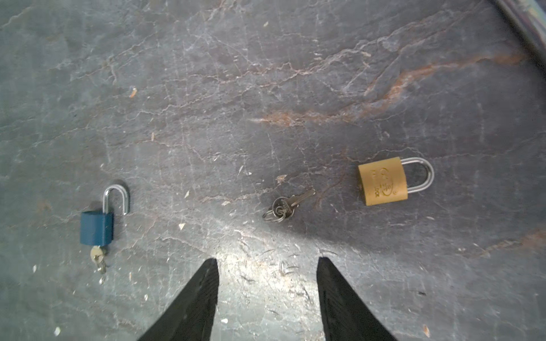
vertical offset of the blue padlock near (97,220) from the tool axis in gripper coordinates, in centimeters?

2.4 cm down

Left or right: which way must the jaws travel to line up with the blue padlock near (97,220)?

left

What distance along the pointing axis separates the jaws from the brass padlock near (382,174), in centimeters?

3.8 cm

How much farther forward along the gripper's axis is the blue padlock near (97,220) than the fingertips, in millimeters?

62 mm

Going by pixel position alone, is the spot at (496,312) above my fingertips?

no

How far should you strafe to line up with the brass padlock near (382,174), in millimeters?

70 mm to the right

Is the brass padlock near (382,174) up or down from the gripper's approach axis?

up

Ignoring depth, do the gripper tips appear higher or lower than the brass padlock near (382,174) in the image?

lower

